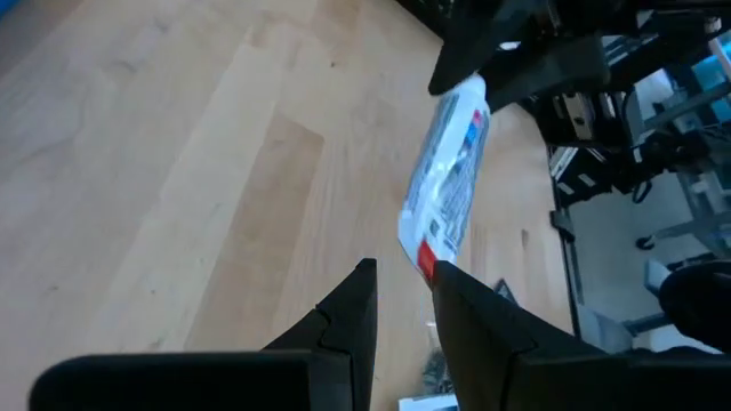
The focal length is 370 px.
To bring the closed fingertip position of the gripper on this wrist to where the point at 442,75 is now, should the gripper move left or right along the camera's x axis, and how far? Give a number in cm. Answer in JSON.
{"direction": "right", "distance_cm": 2.2}

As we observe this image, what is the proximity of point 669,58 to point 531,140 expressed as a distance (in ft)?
0.669

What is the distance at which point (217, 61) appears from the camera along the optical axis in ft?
0.950

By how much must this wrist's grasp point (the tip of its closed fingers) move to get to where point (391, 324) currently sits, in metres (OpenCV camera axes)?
(0.008, 0.073, 0.184)

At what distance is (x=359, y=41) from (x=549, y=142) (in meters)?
0.251

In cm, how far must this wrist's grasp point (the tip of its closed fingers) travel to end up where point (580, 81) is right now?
14.8

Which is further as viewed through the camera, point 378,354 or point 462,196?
point 378,354

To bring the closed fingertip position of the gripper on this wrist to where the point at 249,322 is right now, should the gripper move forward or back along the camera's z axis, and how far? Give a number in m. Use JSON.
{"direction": "forward", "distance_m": 0.121}

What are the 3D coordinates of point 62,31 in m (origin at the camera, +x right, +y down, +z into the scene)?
(-0.192, -0.111, 0.229)

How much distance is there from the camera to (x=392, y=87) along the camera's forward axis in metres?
0.413

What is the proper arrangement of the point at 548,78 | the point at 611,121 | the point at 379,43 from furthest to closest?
the point at 379,43
the point at 611,121
the point at 548,78

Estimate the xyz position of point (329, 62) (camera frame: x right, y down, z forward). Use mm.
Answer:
(-39, -146, 367)

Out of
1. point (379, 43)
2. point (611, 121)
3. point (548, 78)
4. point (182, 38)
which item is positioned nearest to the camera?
point (548, 78)

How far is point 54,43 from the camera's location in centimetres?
22.4

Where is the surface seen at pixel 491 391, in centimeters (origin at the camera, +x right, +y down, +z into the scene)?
(2.2, 3.3, 6.6)

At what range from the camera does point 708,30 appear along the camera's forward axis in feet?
1.547

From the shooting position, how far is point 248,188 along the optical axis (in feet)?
0.870

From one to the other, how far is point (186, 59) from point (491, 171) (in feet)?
1.183

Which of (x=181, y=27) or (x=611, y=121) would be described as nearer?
(x=611, y=121)

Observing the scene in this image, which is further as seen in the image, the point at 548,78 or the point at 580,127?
the point at 580,127

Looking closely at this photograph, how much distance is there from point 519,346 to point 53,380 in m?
0.061

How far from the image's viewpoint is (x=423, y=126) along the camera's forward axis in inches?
16.61

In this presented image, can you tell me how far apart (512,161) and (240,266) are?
1.346 feet

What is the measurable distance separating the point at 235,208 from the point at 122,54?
12.8 centimetres

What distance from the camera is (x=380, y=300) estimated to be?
0.297 meters

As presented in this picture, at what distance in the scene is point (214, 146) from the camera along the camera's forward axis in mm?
261

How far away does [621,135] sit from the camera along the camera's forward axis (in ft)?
0.707
